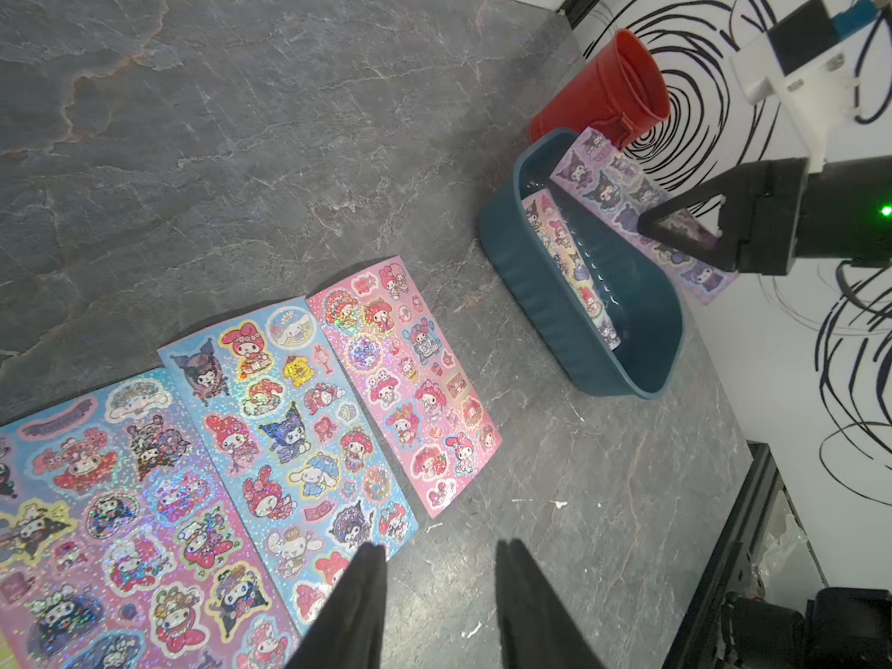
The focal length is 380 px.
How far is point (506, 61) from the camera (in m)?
0.463
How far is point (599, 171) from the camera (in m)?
0.331
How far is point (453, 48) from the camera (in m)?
0.411
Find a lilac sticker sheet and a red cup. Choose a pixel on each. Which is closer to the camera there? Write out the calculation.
Lilac sticker sheet: at (604, 176), depth ≈ 32.9 cm
Red cup: at (610, 88), depth ≈ 36.7 cm
Depths: 32.9 < 36.7
Answer: lilac sticker sheet
